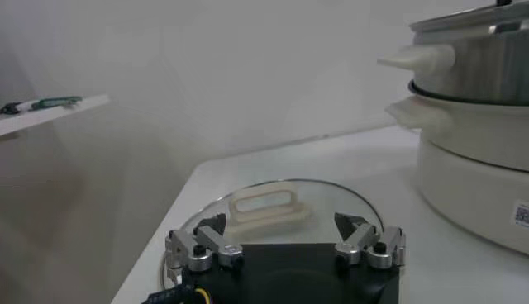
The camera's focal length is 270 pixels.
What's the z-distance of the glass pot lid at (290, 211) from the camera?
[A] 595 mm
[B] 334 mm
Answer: B
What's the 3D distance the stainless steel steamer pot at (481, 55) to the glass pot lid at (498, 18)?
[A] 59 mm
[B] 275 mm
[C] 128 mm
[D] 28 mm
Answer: D
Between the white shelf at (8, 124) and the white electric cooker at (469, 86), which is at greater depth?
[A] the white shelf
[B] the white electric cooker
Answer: A
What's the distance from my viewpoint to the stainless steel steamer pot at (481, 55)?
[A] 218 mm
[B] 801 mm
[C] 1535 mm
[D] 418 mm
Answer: A
